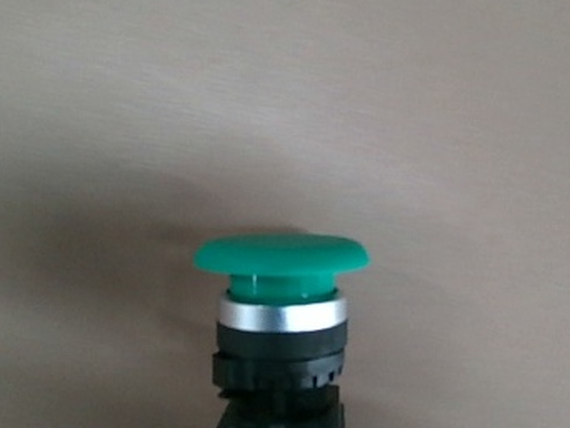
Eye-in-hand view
**Am I right that the point at 222,358 is closer to the camera than the point at 509,55, or not?**
yep

**depth of the point at 104,402
(Unit: m)**
Its depth is about 0.178 meters.

**For the log: distance between the point at 222,358 and the point at 490,265 (m)?**
approx 0.092 meters

**How far off is the point at 109,200 from whoever took this picture (m)?**
The point at 109,200 sits about 0.175 meters away.

**Could you estimate how far the point at 490,265 is from the camera (m)?**
Looks like 0.190 meters.

**Using depth, how far is the point at 104,402 from the point at 109,200 (m)?**
Somewhere around 0.055 meters.

**Report the depth value at the point at 130,102. (Unit: m)**
It's roughly 0.174 meters from the lens.

